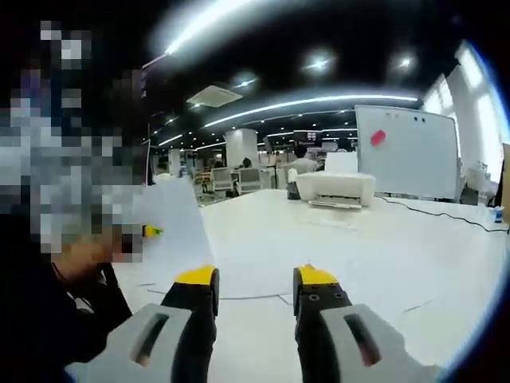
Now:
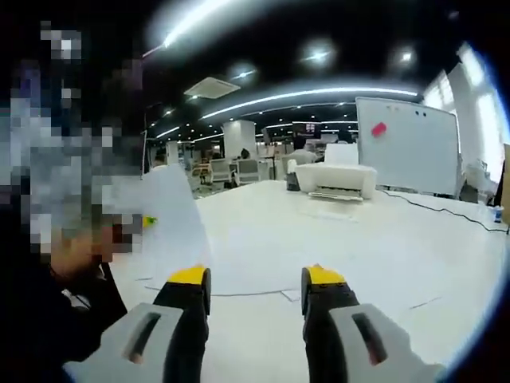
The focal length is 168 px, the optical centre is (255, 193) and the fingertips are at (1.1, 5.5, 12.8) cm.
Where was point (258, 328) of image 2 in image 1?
[256, 330]
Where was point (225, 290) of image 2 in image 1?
[227, 294]
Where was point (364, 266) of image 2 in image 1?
[361, 271]
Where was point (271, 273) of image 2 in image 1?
[270, 278]
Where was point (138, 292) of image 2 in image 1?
[141, 296]
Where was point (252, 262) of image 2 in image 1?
[252, 268]
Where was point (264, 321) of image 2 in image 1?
[261, 324]
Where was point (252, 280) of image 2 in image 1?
[252, 285]
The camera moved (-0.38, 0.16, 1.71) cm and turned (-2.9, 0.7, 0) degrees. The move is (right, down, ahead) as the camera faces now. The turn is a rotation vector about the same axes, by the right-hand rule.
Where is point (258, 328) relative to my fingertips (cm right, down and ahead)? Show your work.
Same point in image 1: (256, 330)
Lens distortion: too large to triangulate
Estimated depth ≈ 16.9 cm
Right of the camera ≈ 0.4 cm
Down from the camera ≈ 17.7 cm
Offset = (right, down, depth) − fingertips = (0.4, 17.7, 16.9) − (1.1, 5.5, 12.8) = (-0.7, 12.2, 4.1) cm
Is that point where the fingertips would close? no
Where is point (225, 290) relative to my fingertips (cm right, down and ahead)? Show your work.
Same point in image 1: (227, 294)
Lens distortion: too large to triangulate
Estimated depth ≈ 24.6 cm
Right of the camera ≈ -5.0 cm
Down from the camera ≈ 16.1 cm
Offset = (right, down, depth) − fingertips = (-5.0, 16.1, 24.6) − (1.1, 5.5, 12.8) = (-6.1, 10.6, 11.8) cm
Is that point where the fingertips would close? no
